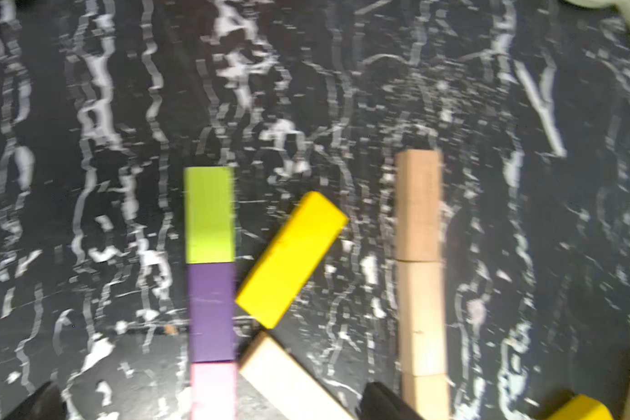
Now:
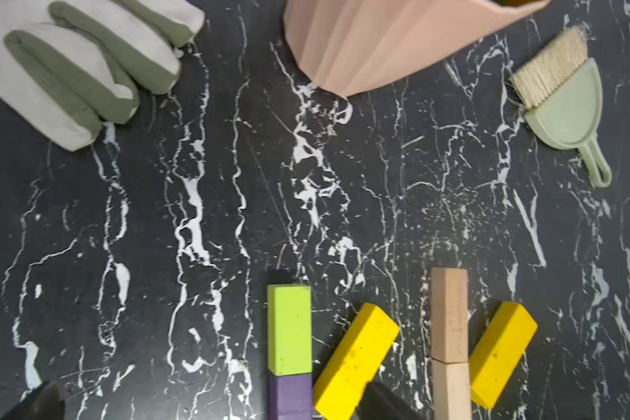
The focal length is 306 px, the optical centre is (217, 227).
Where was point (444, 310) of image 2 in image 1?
[407, 199]
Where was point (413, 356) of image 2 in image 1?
[371, 257]
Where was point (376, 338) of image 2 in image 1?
[315, 228]
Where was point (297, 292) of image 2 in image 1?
[214, 174]
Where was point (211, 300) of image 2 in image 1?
[120, 187]
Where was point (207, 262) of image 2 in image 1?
[116, 146]
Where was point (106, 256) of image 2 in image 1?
[5, 139]
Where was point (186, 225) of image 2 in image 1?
[92, 107]
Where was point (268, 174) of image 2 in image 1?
[188, 49]
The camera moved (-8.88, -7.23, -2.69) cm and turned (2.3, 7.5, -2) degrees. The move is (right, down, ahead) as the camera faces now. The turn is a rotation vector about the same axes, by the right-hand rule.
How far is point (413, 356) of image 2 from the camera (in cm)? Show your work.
Match in image 1: (371, 257)
Lens distortion: small, but non-square pixels can throw off triangulation
Depth ≈ 27.1 cm
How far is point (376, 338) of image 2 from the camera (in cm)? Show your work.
Match in image 1: (315, 228)
Lens distortion: small, but non-square pixels can throw off triangulation
Depth ≈ 24.5 cm
